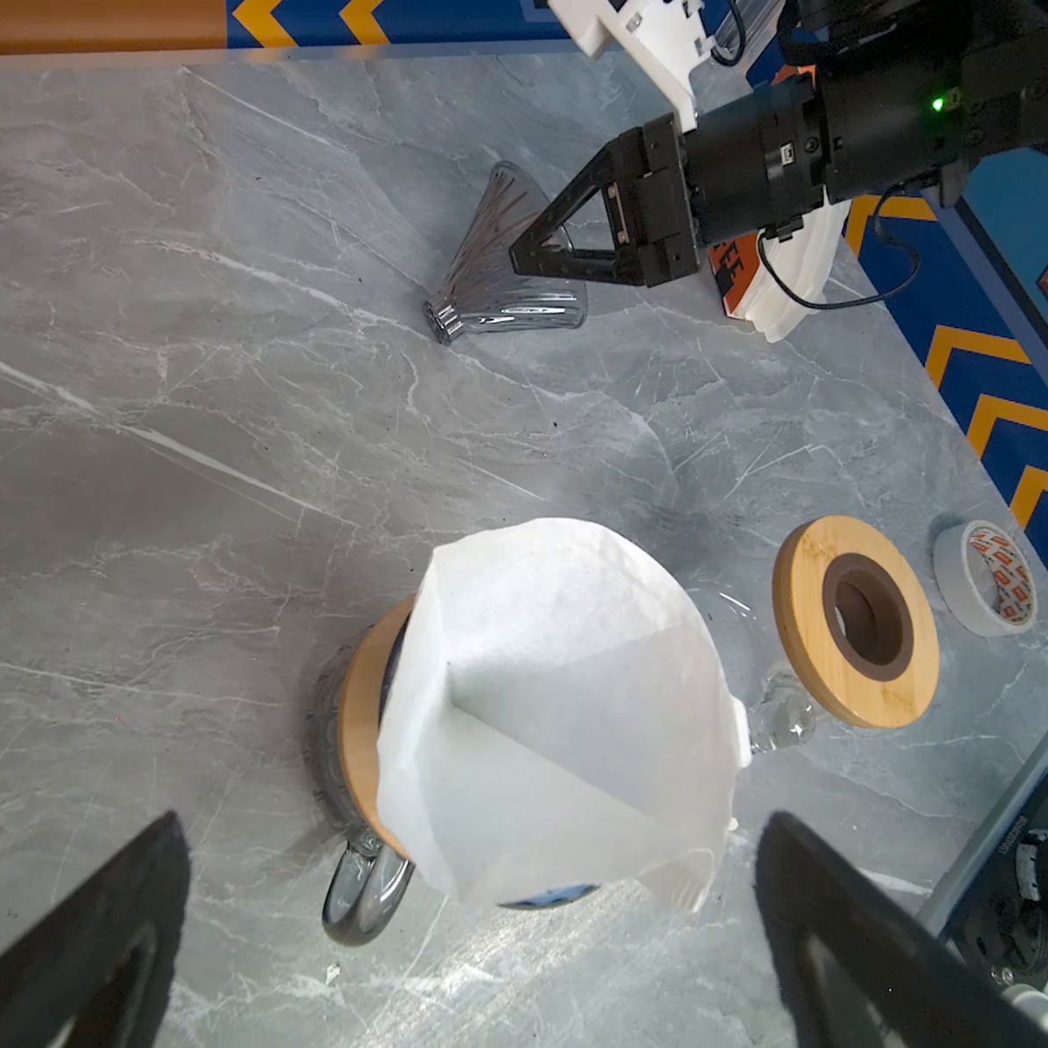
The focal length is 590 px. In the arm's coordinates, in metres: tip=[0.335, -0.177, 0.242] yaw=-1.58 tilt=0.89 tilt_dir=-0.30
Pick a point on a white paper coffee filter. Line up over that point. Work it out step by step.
White paper coffee filter: pixel (560, 717)
Going straight down, the gripper lands at: (396, 822)
Offset right in the image ≈ 0.069 m
Offset up in the image ≈ 0.026 m
Image right, in the arm's axes = (cos(yaw), sin(yaw)) = (cos(-1.58), sin(-1.58)) = (-0.009, -1.000)
Image up, in the arm's axes = (-sin(yaw), cos(yaw)) = (1.000, -0.009)
Move = offset right × image right + offset up × image up = 0.069 × (-0.009, -1.000) + 0.026 × (1.000, -0.009) = (0.025, -0.069) m
New position = tip + move = (0.335, -0.177) + (0.025, -0.069) = (0.360, -0.246) m
Length of the move = √(0.025² + (-0.069)²) = 0.073 m
Already lined up (within 0.02 m)? 0.073 ≥ 0.02, so no
